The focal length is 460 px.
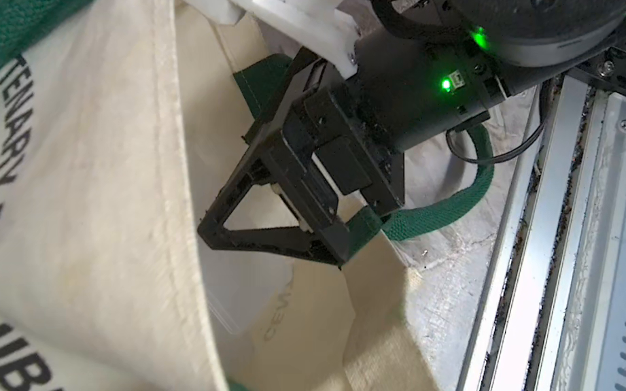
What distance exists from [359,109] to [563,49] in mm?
94

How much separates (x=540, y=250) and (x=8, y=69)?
0.37 m

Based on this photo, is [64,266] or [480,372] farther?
[480,372]

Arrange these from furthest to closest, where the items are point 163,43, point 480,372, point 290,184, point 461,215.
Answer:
point 461,215, point 480,372, point 290,184, point 163,43

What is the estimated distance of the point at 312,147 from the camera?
0.21 metres

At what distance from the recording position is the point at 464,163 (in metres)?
0.39

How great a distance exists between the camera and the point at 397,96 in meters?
0.21

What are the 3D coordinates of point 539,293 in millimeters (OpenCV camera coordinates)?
(171, 70, 368)

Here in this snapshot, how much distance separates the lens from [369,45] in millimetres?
217

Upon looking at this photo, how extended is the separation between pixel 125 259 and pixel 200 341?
2.4 cm

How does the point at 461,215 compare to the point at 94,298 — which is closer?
the point at 94,298

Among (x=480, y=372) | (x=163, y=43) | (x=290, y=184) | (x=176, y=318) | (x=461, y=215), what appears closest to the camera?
(x=176, y=318)

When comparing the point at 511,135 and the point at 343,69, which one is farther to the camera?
the point at 511,135

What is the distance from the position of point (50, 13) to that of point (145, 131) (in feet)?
0.28

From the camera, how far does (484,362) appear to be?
1.128 feet

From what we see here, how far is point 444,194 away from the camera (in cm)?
37.9

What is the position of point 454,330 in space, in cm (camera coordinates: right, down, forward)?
(10.1, 9.3, 34.6)

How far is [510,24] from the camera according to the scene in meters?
0.13

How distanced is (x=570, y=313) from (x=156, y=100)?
36.0 centimetres

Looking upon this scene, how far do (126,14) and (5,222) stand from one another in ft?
0.22

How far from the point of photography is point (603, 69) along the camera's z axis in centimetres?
43.4

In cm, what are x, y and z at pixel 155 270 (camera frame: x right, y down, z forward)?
(-3.2, 1.4, 9.0)

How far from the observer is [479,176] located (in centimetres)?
37.6
